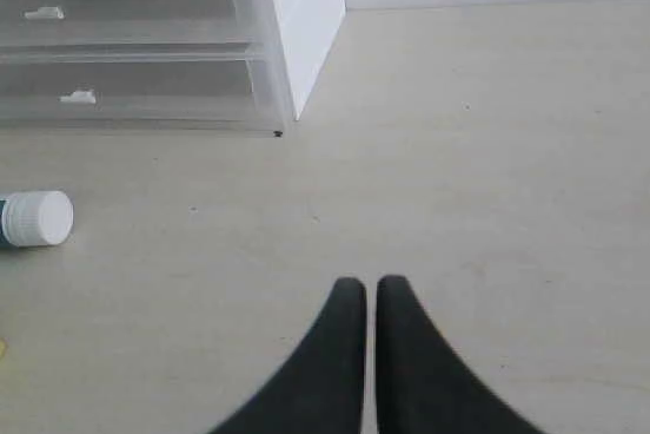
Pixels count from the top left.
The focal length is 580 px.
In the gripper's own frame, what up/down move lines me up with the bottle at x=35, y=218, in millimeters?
Go 93 millimeters down.
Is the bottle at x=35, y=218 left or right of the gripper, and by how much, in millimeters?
About 212 millimeters to the left, I think.
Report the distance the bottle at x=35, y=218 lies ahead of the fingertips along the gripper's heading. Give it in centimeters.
That'd be 23.7 centimeters.
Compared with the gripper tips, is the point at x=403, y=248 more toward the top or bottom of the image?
The point at x=403, y=248 is closer to the top edge than the gripper tips.
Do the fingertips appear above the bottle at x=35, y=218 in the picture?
No.
